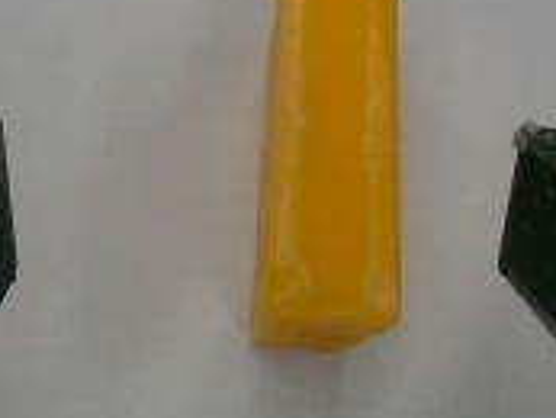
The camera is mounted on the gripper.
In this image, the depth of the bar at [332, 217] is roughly 6.2 in.
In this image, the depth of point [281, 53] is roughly 7.0 in.
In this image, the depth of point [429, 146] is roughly 9.5 in.
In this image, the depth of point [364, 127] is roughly 6.4 in.
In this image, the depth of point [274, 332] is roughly 7.0 in.
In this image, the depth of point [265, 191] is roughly 7.9 in.
